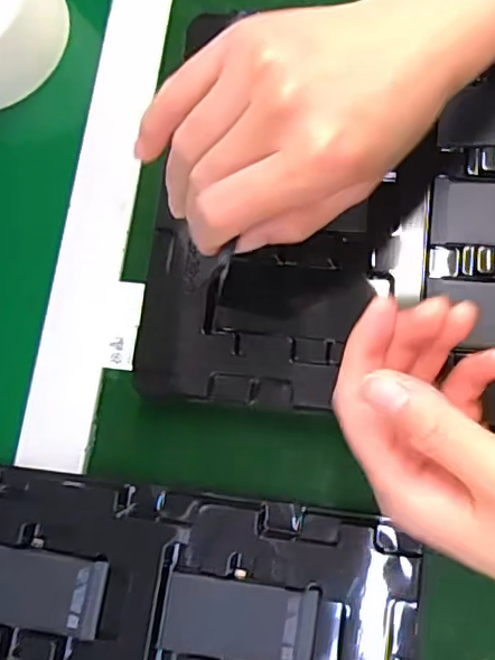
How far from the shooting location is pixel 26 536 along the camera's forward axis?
1.206 feet

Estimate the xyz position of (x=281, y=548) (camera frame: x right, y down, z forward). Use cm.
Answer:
(2.0, 10.9, 33.7)

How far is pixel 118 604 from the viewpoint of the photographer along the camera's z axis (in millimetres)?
354

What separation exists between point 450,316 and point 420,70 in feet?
0.324

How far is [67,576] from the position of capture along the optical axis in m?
0.361

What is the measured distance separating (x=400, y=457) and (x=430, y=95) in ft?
0.468

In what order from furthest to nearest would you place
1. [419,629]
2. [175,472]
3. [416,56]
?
1. [175,472]
2. [419,629]
3. [416,56]

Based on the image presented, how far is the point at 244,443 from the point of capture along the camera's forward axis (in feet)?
1.193

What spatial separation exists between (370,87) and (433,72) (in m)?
0.036

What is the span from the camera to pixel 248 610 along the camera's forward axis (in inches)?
13.40

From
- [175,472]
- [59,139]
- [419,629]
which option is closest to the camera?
[419,629]

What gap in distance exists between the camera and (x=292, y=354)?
32.3 cm

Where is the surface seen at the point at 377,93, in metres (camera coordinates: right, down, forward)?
(0.049, -0.089, 0.222)

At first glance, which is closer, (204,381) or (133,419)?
(204,381)

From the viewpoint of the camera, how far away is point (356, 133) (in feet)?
0.713

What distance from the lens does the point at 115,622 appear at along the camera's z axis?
0.353 meters

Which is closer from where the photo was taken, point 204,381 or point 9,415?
point 204,381

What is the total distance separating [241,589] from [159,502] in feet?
0.202

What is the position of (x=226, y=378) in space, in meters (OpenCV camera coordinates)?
(-0.008, 0.022, 0.328)

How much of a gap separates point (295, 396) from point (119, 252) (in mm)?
143

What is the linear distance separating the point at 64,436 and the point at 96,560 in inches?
2.73

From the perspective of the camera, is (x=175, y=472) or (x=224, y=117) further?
(x=175, y=472)

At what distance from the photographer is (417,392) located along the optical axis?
21.2 centimetres
